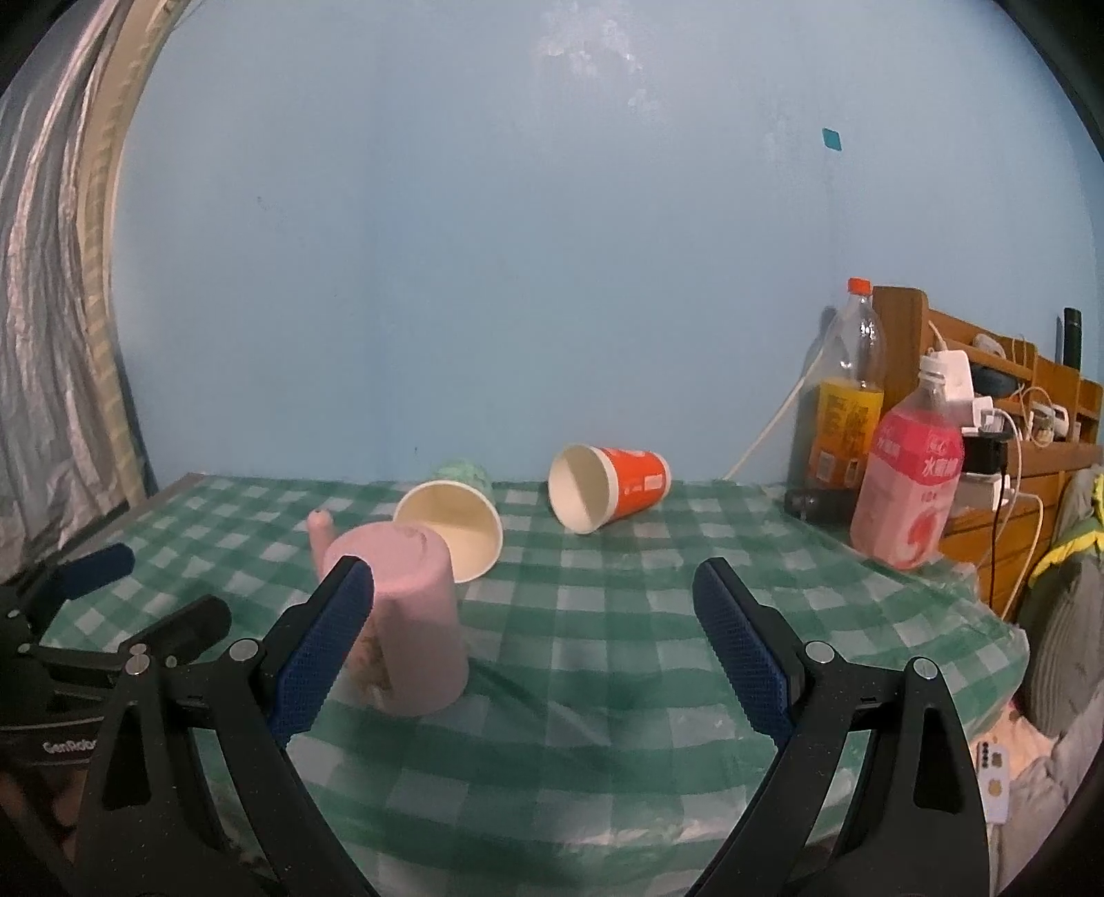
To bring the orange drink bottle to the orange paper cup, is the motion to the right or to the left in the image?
left
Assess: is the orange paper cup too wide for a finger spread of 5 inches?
no
